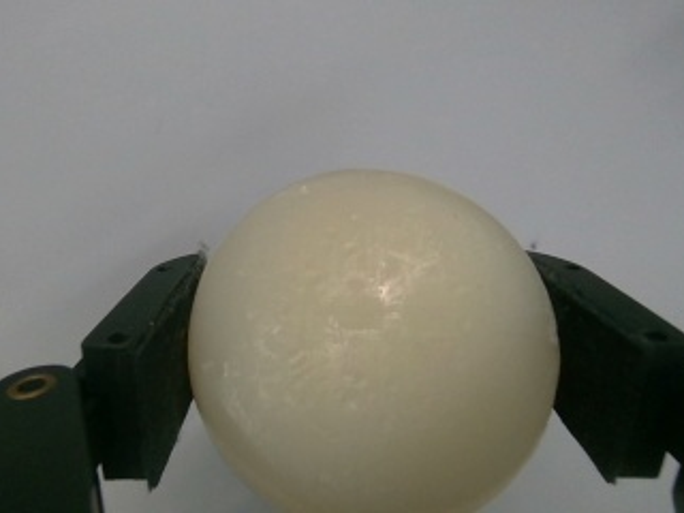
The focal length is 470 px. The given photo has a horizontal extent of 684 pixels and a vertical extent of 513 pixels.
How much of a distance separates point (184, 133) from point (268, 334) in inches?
6.11

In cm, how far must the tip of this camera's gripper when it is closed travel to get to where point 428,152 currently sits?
10.9

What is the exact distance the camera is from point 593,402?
0.257 feet

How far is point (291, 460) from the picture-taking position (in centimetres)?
6.7

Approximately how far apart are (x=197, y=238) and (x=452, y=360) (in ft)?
0.43

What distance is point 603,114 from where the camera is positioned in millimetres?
219

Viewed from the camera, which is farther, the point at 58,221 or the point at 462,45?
the point at 462,45

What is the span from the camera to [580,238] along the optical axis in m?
0.19

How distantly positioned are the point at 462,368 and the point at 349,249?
0.03 meters

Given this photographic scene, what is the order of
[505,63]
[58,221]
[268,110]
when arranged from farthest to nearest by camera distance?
1. [505,63]
2. [268,110]
3. [58,221]

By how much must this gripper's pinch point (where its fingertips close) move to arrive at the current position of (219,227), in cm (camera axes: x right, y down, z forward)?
(-5.1, -1.9, 6.6)

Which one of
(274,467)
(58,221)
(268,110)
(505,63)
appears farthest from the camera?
(505,63)

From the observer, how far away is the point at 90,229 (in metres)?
0.18

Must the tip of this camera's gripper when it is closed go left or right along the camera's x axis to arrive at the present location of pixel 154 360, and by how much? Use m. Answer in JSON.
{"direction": "left", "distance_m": 0.031}

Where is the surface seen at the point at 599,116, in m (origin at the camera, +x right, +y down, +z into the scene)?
(0.117, -0.064, 0.218)

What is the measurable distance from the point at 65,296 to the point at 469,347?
0.15m

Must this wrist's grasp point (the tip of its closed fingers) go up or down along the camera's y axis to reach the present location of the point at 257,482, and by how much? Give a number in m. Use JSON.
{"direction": "down", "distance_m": 0.026}

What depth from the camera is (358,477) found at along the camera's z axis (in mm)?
66

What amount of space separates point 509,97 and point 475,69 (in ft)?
0.07

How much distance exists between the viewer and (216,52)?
223mm

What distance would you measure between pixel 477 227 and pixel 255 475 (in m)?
0.05

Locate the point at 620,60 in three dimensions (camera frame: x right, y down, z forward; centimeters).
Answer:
(13.7, -9.6, 23.5)

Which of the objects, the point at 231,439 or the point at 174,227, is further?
the point at 174,227

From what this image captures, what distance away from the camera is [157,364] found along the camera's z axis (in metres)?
0.07

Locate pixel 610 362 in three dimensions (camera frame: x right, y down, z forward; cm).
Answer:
(4.1, 1.6, 7.4)

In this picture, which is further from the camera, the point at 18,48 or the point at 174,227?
the point at 18,48

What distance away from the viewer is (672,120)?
8.63 inches
